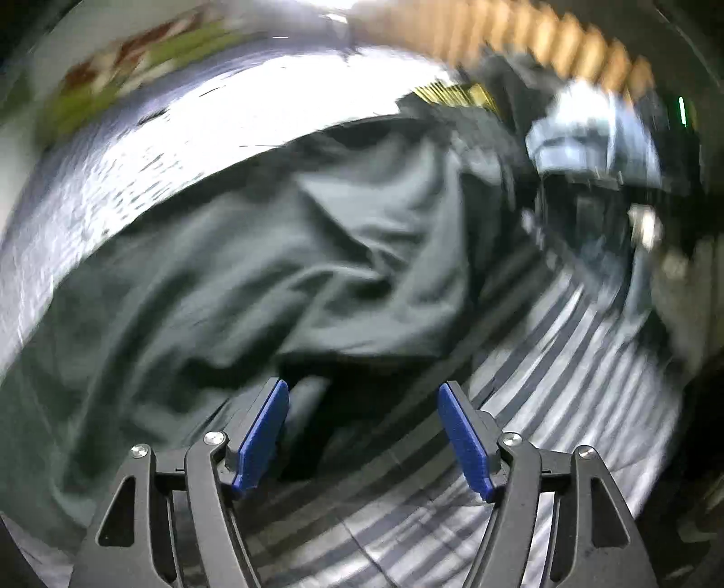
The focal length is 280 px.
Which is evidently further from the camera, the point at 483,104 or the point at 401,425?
the point at 483,104

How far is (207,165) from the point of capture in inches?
10.64

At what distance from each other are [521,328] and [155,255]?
31.0 centimetres

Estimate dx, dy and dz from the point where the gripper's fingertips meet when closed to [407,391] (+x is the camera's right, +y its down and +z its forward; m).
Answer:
(0.030, 0.020, 0.039)

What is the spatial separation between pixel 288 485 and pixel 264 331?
10.0 cm

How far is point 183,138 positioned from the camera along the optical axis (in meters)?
0.305

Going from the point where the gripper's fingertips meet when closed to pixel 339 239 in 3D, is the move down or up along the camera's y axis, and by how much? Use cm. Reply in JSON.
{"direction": "up", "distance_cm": 8.2}

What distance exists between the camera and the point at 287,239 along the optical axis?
0.656 feet

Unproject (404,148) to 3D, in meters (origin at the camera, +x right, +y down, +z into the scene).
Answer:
(0.042, -0.153, 0.237)

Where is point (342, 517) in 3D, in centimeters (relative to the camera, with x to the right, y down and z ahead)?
(-1.1, 13.1, 13.5)

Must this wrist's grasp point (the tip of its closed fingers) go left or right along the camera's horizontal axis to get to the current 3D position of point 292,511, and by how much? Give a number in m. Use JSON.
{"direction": "left", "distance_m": 0.043}

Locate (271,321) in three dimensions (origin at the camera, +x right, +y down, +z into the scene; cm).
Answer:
(-5.6, 1.0, 16.9)

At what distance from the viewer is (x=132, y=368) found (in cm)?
15.0

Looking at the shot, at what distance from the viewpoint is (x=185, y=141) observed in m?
0.299

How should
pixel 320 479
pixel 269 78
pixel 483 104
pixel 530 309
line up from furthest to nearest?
pixel 269 78
pixel 483 104
pixel 530 309
pixel 320 479

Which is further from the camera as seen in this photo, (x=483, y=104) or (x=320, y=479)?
(x=483, y=104)

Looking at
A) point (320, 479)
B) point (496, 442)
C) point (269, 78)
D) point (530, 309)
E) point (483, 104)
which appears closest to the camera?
point (496, 442)

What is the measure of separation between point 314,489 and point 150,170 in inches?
16.76

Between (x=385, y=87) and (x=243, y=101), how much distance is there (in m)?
0.251

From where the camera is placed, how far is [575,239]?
238mm

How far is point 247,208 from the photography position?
21.6 centimetres

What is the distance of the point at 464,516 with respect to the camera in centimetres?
13.4

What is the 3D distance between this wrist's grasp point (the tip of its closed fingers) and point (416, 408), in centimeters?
5.9

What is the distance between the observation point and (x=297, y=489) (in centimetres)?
14.1

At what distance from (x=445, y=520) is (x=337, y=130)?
1.108 feet

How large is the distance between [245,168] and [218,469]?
10.02 inches

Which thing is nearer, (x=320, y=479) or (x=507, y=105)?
(x=320, y=479)
